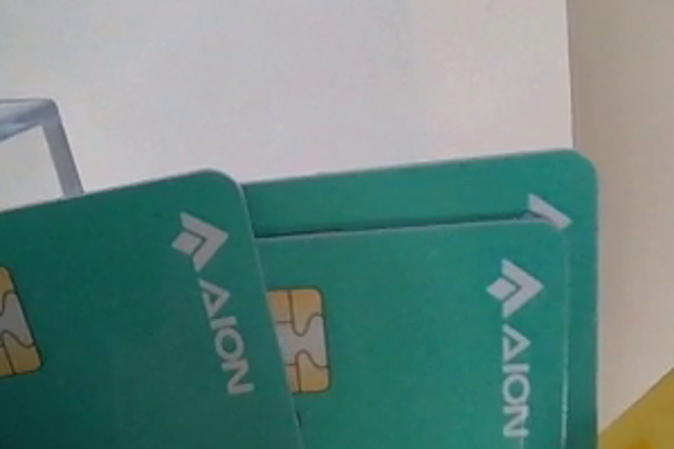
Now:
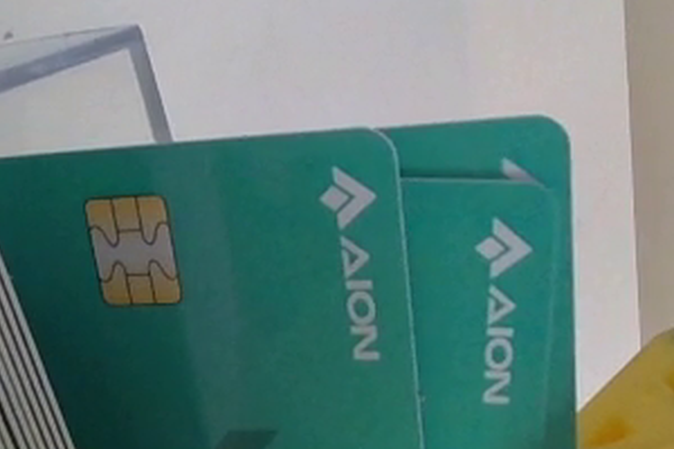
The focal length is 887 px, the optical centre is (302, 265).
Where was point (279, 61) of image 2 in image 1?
[225, 75]
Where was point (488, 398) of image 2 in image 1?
moved
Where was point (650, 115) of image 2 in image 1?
[591, 119]
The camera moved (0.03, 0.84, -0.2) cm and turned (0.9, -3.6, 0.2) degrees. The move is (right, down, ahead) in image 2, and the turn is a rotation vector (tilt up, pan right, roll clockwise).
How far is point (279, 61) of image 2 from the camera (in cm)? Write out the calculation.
Same point in image 1: (225, 75)
Lens distortion: small
Corrected for the turn = (225, 75) rotated by (-0.9, 3.6, -0.2) degrees = (280, 90)
Shift in y = 90 - 61 = 29 px
Pixels from centre = 90 - 265 = -175 px
Depth = (focal length · move down - pixels from centre · move ahead) / shift = (887 · 0.84 - (-175) · (-0.2)) / 29 = (745.08 - 35) / 29 = 710.08 / 29 = 24.5 cm
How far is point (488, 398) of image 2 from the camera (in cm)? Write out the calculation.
Same point in image 1: it moved, so can't triangulate
Depth ≈ 8.6 cm
